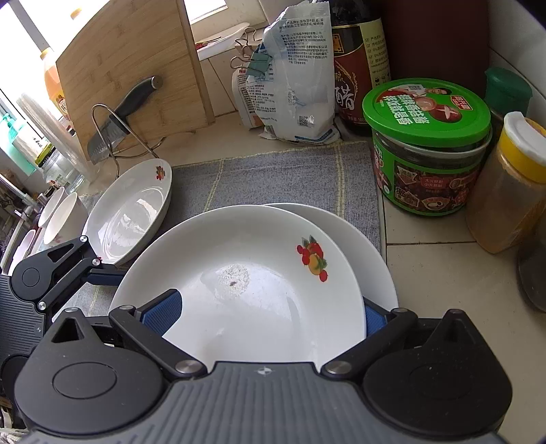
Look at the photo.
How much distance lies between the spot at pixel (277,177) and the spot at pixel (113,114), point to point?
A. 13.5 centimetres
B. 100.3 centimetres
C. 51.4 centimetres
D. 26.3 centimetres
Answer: D.
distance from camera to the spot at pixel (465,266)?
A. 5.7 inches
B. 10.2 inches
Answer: A.
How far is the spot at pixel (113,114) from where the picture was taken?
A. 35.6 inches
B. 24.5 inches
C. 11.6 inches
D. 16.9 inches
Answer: C.
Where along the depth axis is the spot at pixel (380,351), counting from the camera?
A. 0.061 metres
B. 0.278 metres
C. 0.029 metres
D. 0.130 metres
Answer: A.
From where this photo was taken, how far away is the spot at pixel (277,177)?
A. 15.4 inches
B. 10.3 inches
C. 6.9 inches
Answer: B.
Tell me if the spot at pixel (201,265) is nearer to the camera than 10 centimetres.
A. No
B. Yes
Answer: A.
